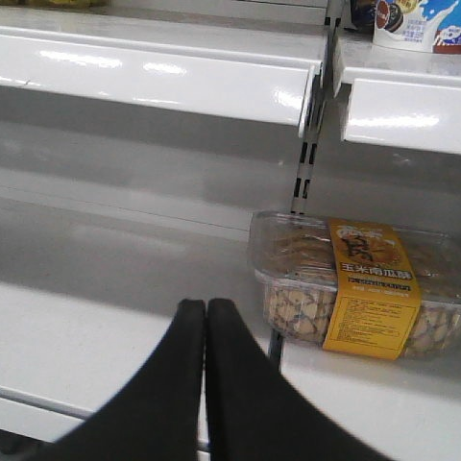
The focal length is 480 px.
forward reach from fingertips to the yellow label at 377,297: 10.9 in
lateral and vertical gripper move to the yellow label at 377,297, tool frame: 6.2 in right; 6.0 in down
